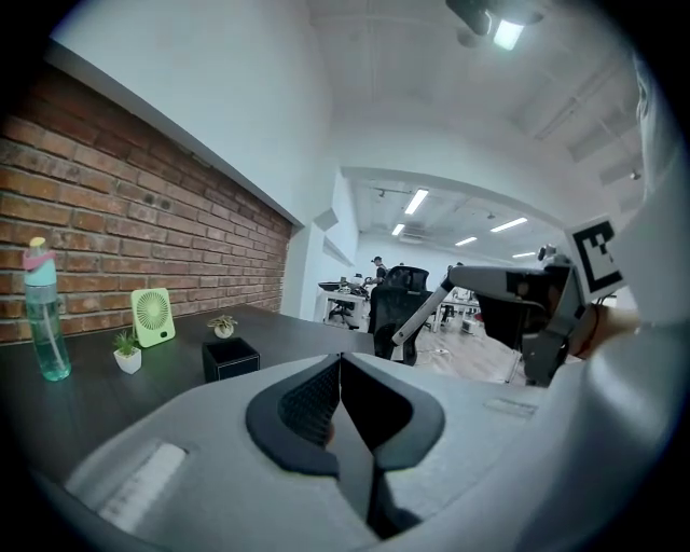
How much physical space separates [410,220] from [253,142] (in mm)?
4401

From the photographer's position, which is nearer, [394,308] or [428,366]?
[394,308]

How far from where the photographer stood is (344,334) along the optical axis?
0.760m

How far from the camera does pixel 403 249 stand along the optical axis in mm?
4379

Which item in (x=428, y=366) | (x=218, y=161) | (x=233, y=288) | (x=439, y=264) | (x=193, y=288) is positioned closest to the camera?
(x=218, y=161)

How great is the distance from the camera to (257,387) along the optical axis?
0.062 m

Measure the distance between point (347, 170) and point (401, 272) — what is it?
48.87 inches

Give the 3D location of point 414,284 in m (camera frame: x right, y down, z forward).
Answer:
(0.475, 0.069, 1.010)

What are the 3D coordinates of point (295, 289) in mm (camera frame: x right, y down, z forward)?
(-413, 143, 1423)

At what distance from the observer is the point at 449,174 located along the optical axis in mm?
1323

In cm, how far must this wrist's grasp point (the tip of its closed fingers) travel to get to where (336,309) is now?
374.6

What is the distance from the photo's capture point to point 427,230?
4238 millimetres

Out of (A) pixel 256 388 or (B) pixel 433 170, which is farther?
(B) pixel 433 170

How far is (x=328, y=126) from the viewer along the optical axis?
1435 mm

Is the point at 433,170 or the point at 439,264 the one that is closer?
the point at 433,170

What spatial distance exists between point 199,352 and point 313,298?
134.3cm

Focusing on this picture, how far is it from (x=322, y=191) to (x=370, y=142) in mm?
794

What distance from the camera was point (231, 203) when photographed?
729mm

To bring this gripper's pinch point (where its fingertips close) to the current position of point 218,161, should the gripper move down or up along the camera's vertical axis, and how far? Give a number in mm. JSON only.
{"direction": "up", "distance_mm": 515}

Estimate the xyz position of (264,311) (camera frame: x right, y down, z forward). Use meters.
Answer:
(-0.458, 0.223, 0.898)

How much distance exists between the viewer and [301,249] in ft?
4.651

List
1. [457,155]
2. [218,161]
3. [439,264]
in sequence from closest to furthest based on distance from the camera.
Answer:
[218,161] → [457,155] → [439,264]

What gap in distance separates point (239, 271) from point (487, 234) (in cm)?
528.3

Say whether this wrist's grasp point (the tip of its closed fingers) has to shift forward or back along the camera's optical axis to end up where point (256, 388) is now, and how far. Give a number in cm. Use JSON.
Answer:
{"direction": "back", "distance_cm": 4.9}

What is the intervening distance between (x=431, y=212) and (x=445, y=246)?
1087 mm

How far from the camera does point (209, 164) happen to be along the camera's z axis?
0.530 m

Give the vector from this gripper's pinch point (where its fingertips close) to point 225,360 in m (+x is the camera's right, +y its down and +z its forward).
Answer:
(-0.253, 0.131, 0.167)
